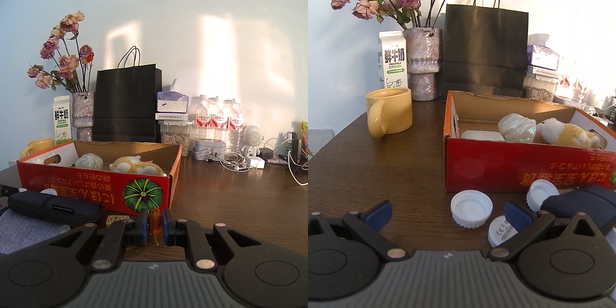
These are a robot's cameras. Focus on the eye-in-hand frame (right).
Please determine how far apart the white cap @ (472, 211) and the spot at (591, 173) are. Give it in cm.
17.6 cm
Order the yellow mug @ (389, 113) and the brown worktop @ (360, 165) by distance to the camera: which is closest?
the brown worktop
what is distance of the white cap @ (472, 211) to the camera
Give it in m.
0.160 m
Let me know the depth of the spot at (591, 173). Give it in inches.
7.7 in
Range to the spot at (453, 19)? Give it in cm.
41.4 cm
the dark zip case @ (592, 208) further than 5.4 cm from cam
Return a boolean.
true
